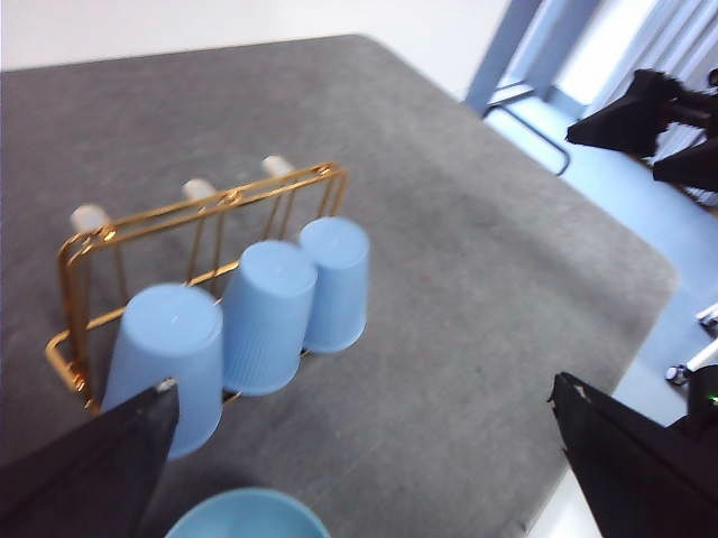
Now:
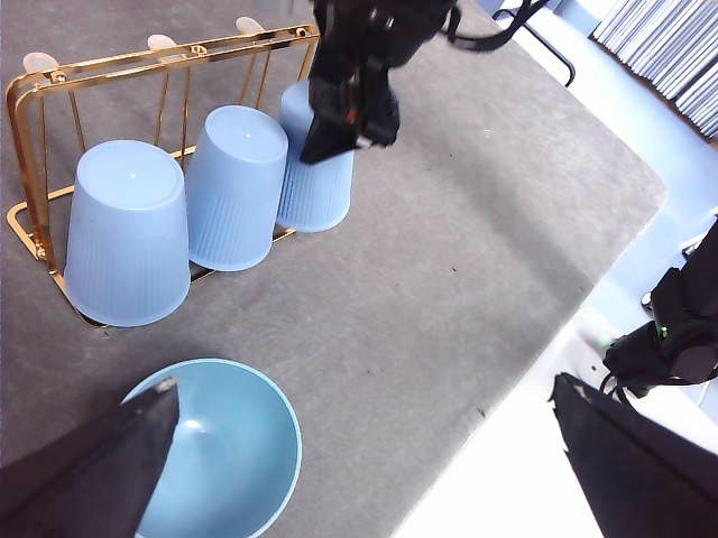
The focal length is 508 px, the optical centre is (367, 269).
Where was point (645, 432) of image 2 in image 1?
on the gripper
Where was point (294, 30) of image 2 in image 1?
[317, 170]
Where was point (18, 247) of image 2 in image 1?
[55, 380]
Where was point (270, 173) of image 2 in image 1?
[299, 303]
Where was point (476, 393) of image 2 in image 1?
[514, 506]
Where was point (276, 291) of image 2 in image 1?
[304, 408]
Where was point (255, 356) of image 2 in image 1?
[286, 480]
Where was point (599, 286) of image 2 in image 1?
[626, 377]
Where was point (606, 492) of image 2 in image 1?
on the gripper
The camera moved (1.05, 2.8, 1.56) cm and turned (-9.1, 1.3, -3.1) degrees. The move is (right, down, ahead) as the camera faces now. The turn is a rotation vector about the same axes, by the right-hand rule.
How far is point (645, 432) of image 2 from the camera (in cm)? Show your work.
Same point in image 1: it moves with the camera, so can't triangulate
Depth ≈ 9.1 cm
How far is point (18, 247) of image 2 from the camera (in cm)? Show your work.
Same point in image 1: (55, 380)
Lens distortion: small
Without the rotation = (55, 380) rotated by (9.1, -1.3, 3.1) degrees = (42, 282)
Shift in y = 282 − 247 = 35 px
Pixels from centre = 282 − 269 = 13 px
Depth = (focal length × move down − pixels from centre × move ahead) ÷ shift = (508 × 2.8 − 13 × 1.56) ÷ 35 = (1422.4 − 20.28) ÷ 35 = 1402.12 ÷ 35 = 40.1 cm
